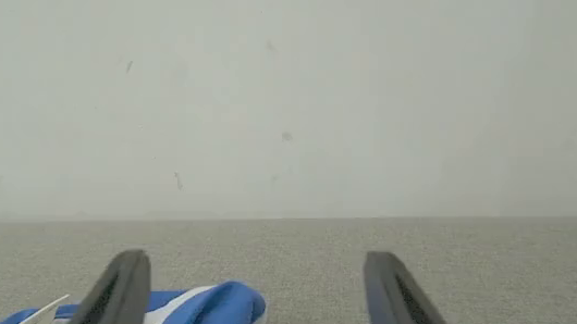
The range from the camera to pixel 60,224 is 48.5 centimetres.
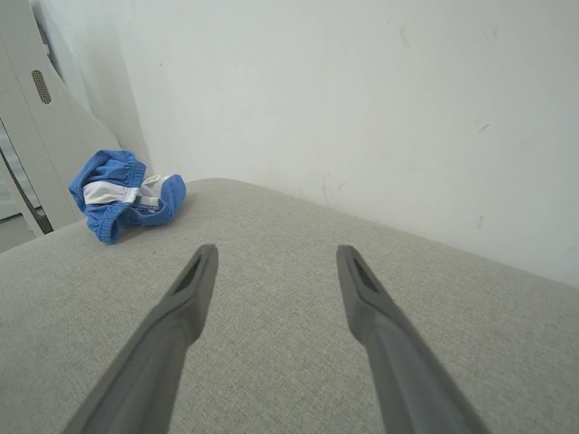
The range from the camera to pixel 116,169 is 37.4 centimetres.
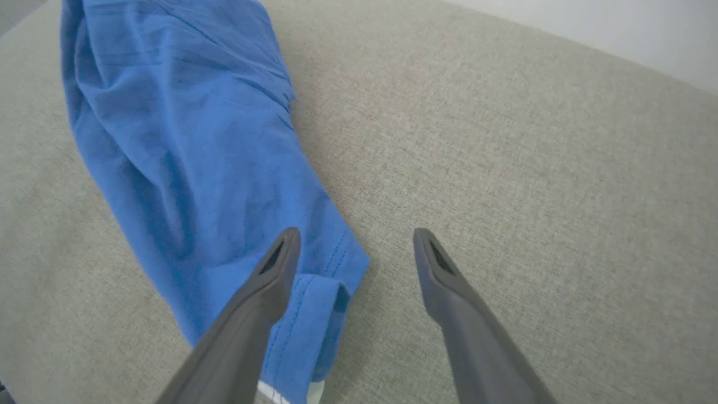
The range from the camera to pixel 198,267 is 14.4 centimetres.
